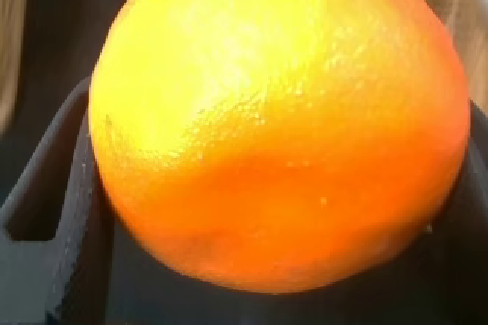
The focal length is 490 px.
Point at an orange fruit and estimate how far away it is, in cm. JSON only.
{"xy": [279, 104], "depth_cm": 7.3}
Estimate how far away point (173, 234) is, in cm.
8.5
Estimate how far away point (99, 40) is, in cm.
24.8
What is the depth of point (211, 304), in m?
0.244
